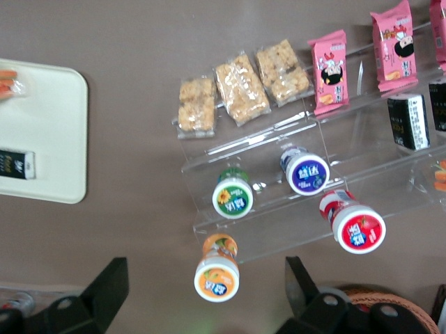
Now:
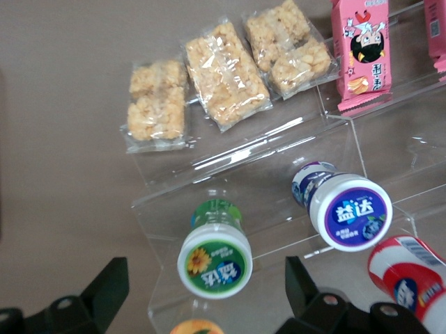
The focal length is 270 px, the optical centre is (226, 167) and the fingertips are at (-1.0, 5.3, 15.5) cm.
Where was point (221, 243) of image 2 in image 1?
[236, 187]
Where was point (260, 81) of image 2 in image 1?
[264, 94]
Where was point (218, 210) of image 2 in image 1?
[234, 173]
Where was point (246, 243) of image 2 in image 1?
[249, 188]
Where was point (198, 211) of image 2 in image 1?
[222, 174]
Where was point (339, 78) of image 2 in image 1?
[315, 94]
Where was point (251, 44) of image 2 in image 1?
[259, 69]
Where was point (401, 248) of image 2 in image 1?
[335, 194]
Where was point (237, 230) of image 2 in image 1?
[245, 182]
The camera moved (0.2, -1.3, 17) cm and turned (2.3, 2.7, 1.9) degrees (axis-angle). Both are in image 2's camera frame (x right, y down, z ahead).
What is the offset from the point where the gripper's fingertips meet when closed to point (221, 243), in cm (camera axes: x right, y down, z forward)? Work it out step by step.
Same point in image 1: (236, 187)
Lens distortion: small
Corrected for the turn = (236, 187) rotated by (-2.3, -2.7, -1.9) degrees = (224, 198)
Shift in y = 198 − 243 = -45 px
Pixels from centre = 198 − 167 = 31 px
Depth = (focal length × move down − pixels from centre × move ahead) / shift = (270 × (-1.3) − 31 × 17) / (-45) = (-351 − 527) / (-45) = -878 / (-45) = 19.5 cm
Right of the camera = (x − centre x) × depth / focal length = (221 − 226) × 19.5 / 270 = -0.4 cm
Down from the camera = (y − centre y) × depth / focal length = (243 − 167) × 19.5 / 270 = 5.5 cm
From the fingertips = (right, down, depth) − fingertips = (-0.4, 5.5, 19.5) − (-1.0, 5.3, 15.5) = (0.6, 0.2, 4.0) cm
Is that point where the fingertips would close? no
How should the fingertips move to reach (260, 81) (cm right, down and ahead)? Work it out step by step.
Same point in image 1: (264, 94)
Lens distortion: small
Corrected for the turn = (264, 94) rotated by (-2.3, -2.7, -1.9) degrees = (249, 105)
Shift in y = 105 − 81 = 24 px
Pixels from centre = 105 − 167 = -62 px
Depth = (focal length × move down − pixels from centre × move ahead) / shift = (270 × (-1.3) − (-62) × 17) / 24 = (-351 − (-1054)) / 24 = 703 / 24 = 29.3 cm
Right of the camera ≈ 3.8 cm
Down from the camera ≈ -9.5 cm
From the fingertips = (right, down, depth) − fingertips = (3.8, -9.5, 29.3) − (-1.0, 5.3, 15.5) = (4.8, -14.8, 13.8) cm
Is that point where the fingertips would close? no
